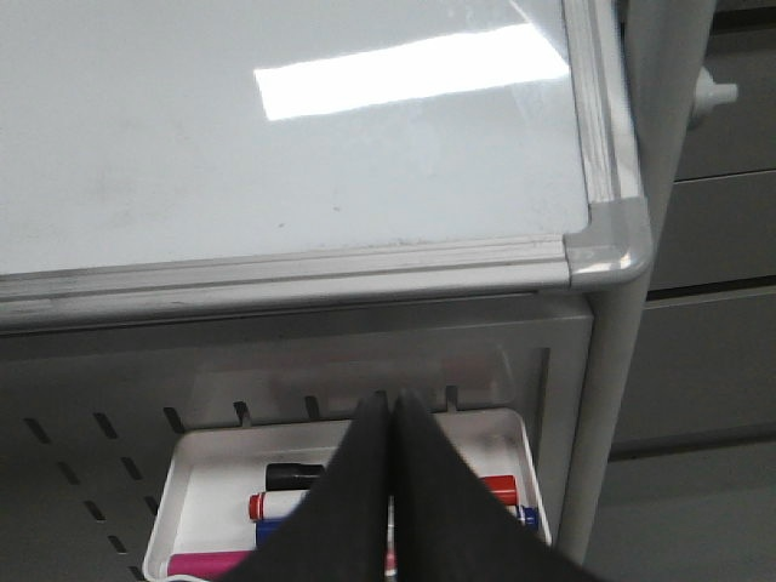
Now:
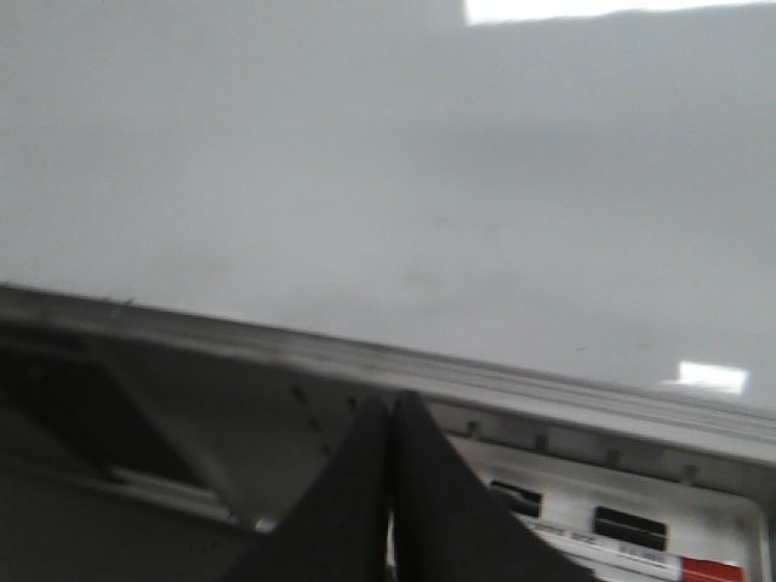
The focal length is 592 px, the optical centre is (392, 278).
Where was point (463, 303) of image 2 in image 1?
[160, 209]
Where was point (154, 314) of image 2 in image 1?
out of view
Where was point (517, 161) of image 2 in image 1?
[196, 66]
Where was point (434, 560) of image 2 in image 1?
on the gripper
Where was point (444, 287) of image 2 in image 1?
[137, 197]
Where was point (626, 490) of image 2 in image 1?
hidden
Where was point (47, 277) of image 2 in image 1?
out of view
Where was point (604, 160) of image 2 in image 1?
[277, 56]
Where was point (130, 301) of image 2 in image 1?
out of view
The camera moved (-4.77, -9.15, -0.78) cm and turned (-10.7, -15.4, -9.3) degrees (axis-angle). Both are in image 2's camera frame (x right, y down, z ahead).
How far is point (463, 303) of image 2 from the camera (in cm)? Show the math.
In image 1: (160, 209)
Lens distortion: small
With the camera's turn undone = (160, 209) rotated by (10.7, 15.4, 9.3) degrees = (346, 77)
Parallax in y = 77 - 303 = -226 px
Pixels from centre = 77 - 278 = -201 px
Depth = (focal length * move down - pixels from centre * move ahead) / parallax = (592 * (-9.15) - (-201) * (-0.78)) / (-226) = (-5416.8 - 156.78) / (-226) = -5573.58 / (-226) = 24.7 cm
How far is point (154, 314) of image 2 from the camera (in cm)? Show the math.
In image 1: out of view, so can't triangulate
Depth by eye: about 27.7 cm
